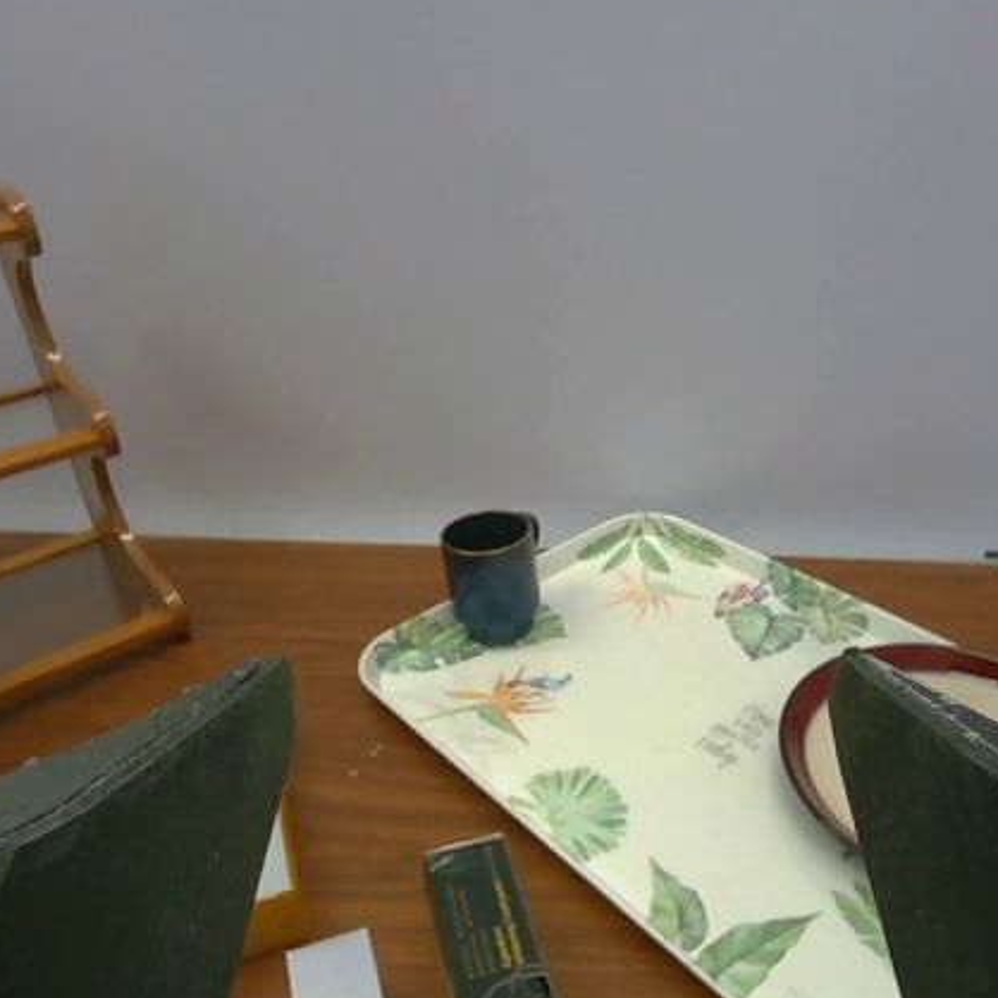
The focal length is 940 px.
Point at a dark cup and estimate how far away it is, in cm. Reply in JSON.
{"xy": [488, 545], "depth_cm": 67.4}
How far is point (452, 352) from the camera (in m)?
0.750
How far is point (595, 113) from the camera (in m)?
0.645
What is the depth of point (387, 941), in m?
0.477
